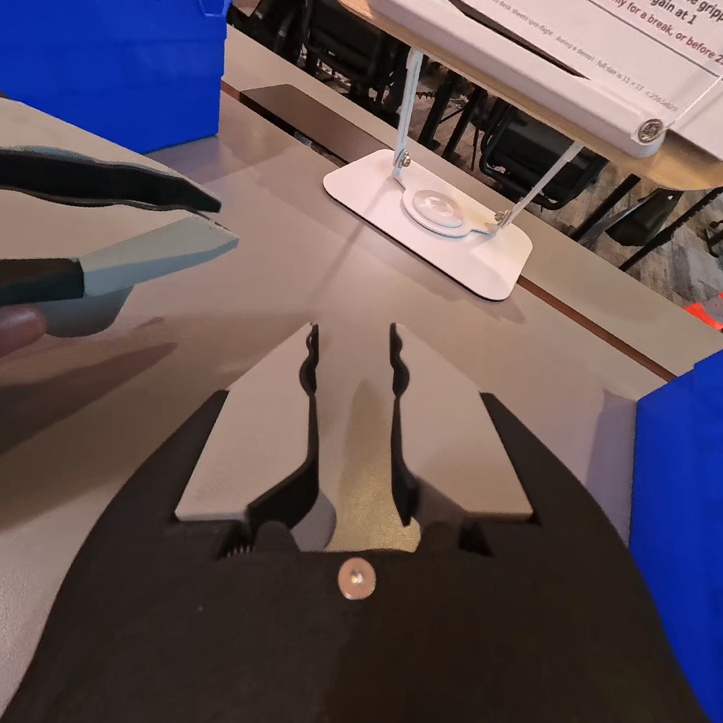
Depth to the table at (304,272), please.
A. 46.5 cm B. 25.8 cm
B. 25.8 cm
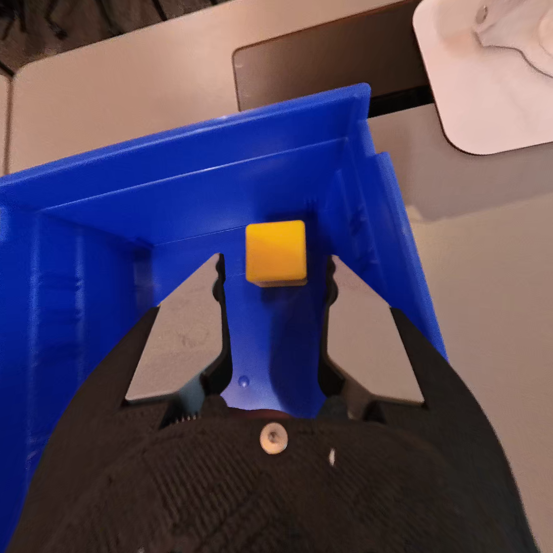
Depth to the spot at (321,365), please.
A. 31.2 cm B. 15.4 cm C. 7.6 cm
C. 7.6 cm
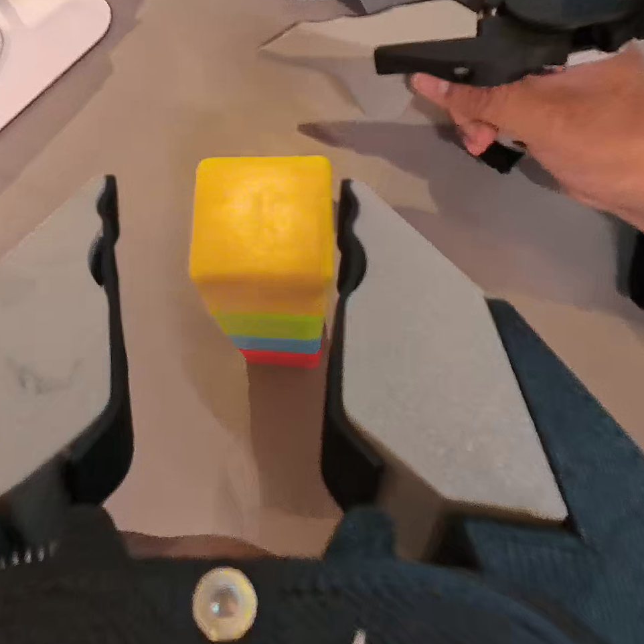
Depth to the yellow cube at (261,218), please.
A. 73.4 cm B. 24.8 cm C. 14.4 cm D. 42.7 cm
C. 14.4 cm
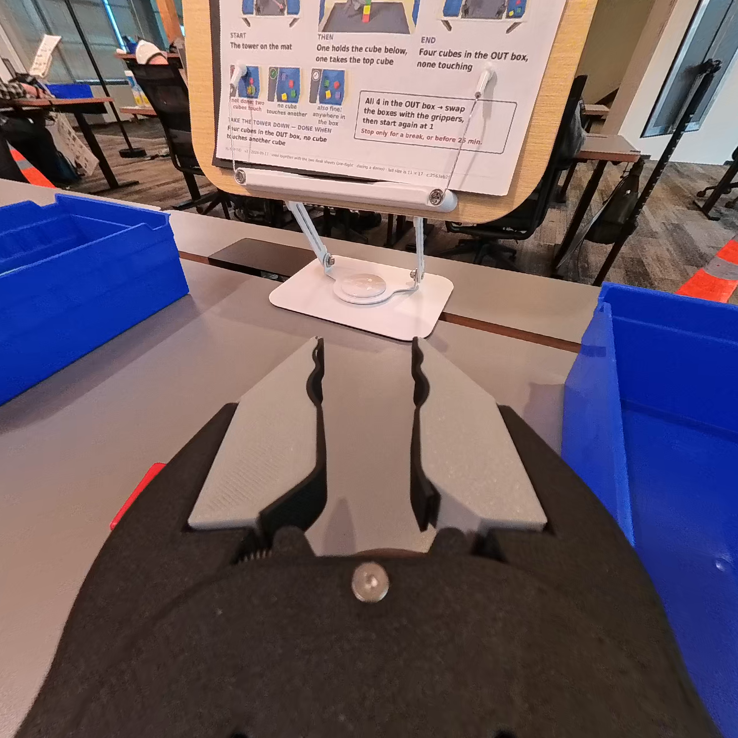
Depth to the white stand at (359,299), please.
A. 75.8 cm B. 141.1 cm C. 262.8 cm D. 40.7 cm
D. 40.7 cm
